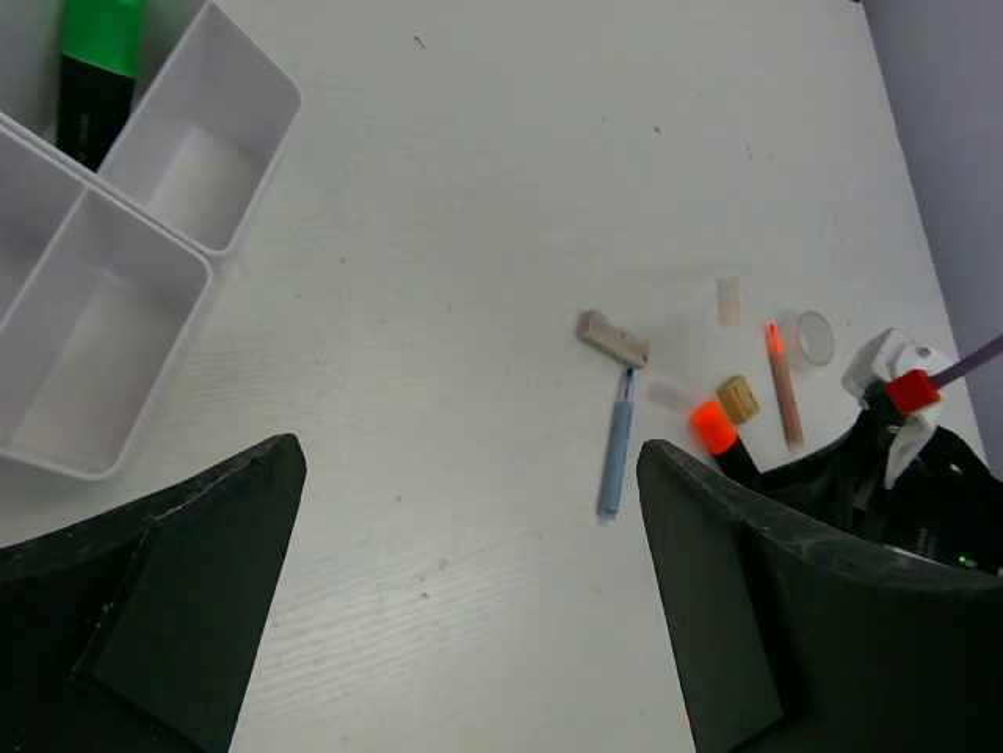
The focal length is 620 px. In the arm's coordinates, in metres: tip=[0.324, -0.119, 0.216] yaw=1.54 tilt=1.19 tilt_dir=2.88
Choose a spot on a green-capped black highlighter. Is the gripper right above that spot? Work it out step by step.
Green-capped black highlighter: at (97, 63)
Where the gripper would land: (287, 495)
Error right in the image ≈ -0.104 m
Error up in the image ≈ 0.162 m
Image right, in the arm's axes = (cos(yaw), sin(yaw)) = (cos(1.54), sin(1.54)) = (0.031, 1.000)
Image up, in the arm's axes = (-sin(yaw), cos(yaw)) = (-1.000, 0.031)
Move = error right × image right + error up × image up = -0.104 × (0.031, 1.000) + 0.162 × (-1.000, 0.031) = (-0.165, -0.099) m
Goal = tip + move = (0.324, -0.119) + (-0.165, -0.099) = (0.159, -0.218) m
Distance to move = √((-0.165)² + (-0.099)²) = 0.192 m
Lined up (within 0.02 m)? 0.192 ≥ 0.02, so no
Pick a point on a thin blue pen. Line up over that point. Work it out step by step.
Thin blue pen: at (615, 455)
Where the gripper would land: (287, 495)
Error right in the image ≈ 0.208 m
Error up in the image ≈ 0.033 m
Image right, in the arm's axes = (cos(yaw), sin(yaw)) = (cos(1.54), sin(1.54)) = (0.031, 1.000)
Image up, in the arm's axes = (-sin(yaw), cos(yaw)) = (-1.000, 0.031)
Move = error right × image right + error up × image up = 0.208 × (0.031, 1.000) + 0.033 × (-1.000, 0.031) = (-0.027, 0.209) m
Goal = tip + move = (0.324, -0.119) + (-0.027, 0.209) = (0.297, 0.090) m
Distance to move = √((-0.027)² + 0.209²) = 0.211 m
Lined up to begin with (within 0.02 m)? 0.211 ≥ 0.02, so no
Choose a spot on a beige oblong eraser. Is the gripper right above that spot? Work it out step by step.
Beige oblong eraser: at (611, 336)
Where the gripper would land: (287, 495)
Error right in the image ≈ 0.203 m
Error up in the image ≈ 0.114 m
Image right, in the arm's axes = (cos(yaw), sin(yaw)) = (cos(1.54), sin(1.54)) = (0.031, 1.000)
Image up, in the arm's axes = (-sin(yaw), cos(yaw)) = (-1.000, 0.031)
Move = error right × image right + error up × image up = 0.203 × (0.031, 1.000) + 0.114 × (-1.000, 0.031) = (-0.108, 0.207) m
Goal = tip + move = (0.324, -0.119) + (-0.108, 0.207) = (0.216, 0.088) m
Distance to move = √((-0.108)² + 0.207²) = 0.233 m
Lined up (within 0.02 m)? 0.233 ≥ 0.02, so no
